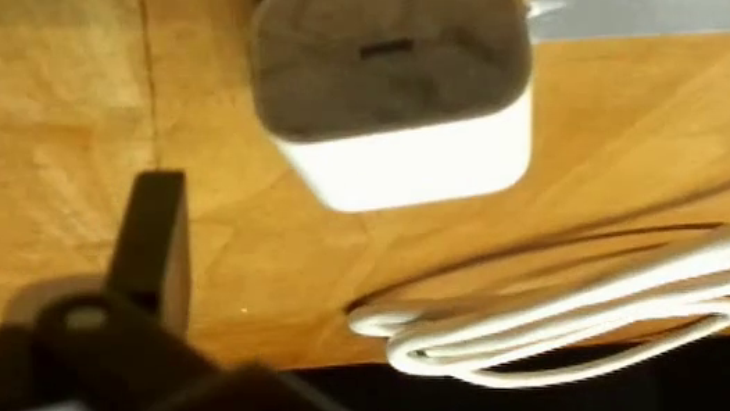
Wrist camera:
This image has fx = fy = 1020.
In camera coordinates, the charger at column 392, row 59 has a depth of 14.8 centimeters.
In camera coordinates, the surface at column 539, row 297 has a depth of 35.7 centimeters.
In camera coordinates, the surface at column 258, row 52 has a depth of 15.2 centimeters.
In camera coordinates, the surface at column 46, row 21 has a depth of 15.8 centimeters.
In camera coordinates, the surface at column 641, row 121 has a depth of 24.2 centimeters.
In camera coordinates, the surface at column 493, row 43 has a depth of 14.6 centimeters.
